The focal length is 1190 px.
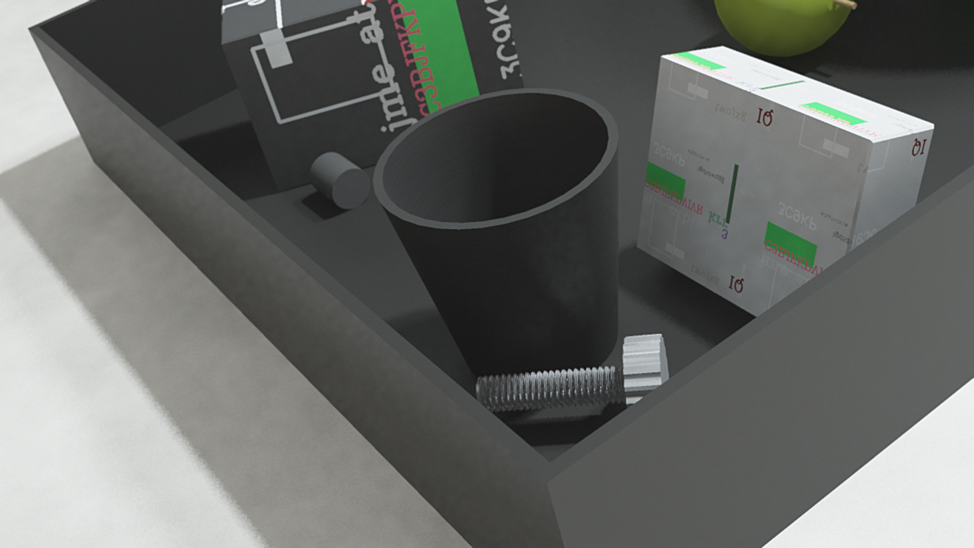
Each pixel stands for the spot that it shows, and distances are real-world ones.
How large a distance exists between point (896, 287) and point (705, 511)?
0.078 m

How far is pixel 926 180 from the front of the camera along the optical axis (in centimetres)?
43.3

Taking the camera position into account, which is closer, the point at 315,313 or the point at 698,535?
the point at 698,535

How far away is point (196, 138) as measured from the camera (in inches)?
22.97

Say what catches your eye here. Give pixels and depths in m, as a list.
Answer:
- bolt (583, 383): 0.361 m
- cup (521, 262): 0.346 m

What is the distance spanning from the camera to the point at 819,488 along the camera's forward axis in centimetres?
33.1

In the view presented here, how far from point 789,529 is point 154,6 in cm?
40.1

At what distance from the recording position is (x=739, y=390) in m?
0.289

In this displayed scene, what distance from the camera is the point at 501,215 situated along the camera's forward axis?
16.24 inches

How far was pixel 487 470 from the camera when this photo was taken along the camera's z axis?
295 millimetres

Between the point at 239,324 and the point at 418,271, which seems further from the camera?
the point at 239,324

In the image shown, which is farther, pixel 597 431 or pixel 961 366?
pixel 961 366

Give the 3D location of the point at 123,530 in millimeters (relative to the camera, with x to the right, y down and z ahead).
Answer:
(-118, 83, 385)

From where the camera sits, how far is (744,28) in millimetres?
501

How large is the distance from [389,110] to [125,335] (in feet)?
0.474

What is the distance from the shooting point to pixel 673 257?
16.10 inches

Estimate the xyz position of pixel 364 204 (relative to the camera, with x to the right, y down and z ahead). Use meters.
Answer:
(-0.052, -0.030, 0.503)

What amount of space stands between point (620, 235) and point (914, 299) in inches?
5.70
